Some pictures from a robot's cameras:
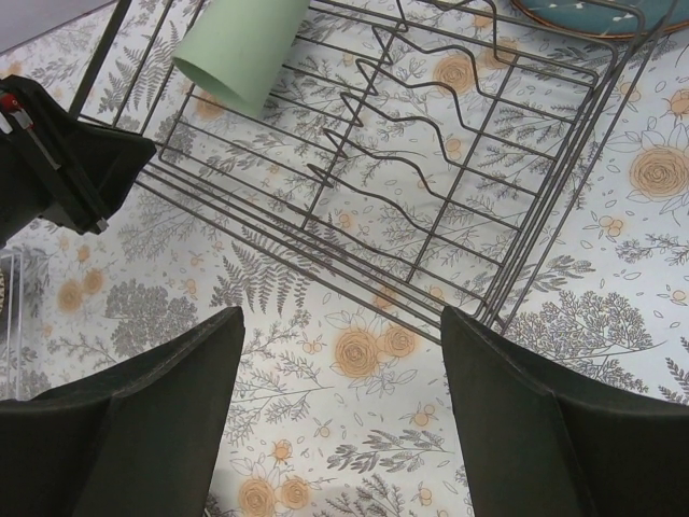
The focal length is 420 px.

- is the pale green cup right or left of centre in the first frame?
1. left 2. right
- 1.
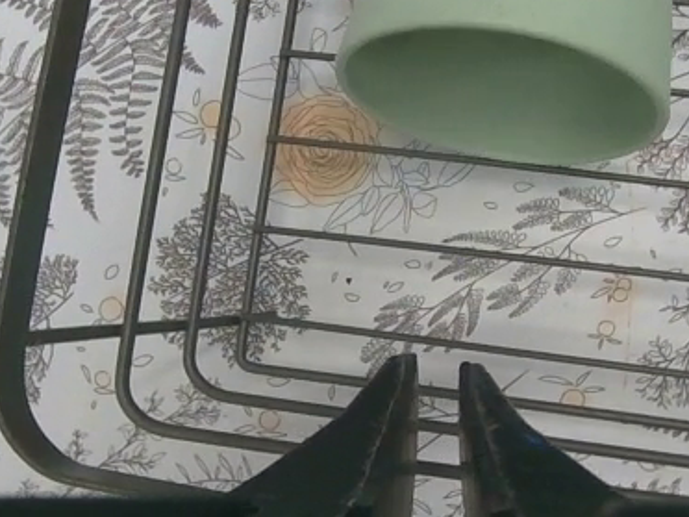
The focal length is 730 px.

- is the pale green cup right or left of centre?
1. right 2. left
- 1.
